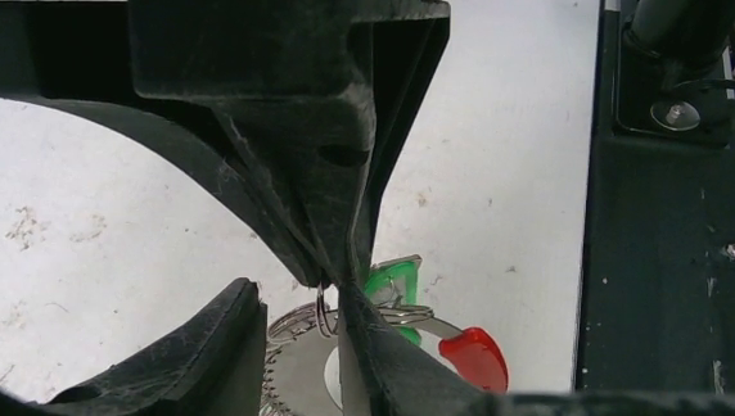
the black mounting plate seen at 699,298 distance from viewpoint (inches)	12.5
closer to camera (the spot at pixel 495,199 vs the spot at pixel 636,23)	spot at pixel 495,199
the spot at pixel 220,12/the spot at pixel 619,303 closer to camera	spot at pixel 220,12
depth to the spot at pixel 686,226 (inches)	13.7
nearest to cam (the spot at pixel 67,60|the spot at pixel 228,331)	spot at pixel 67,60
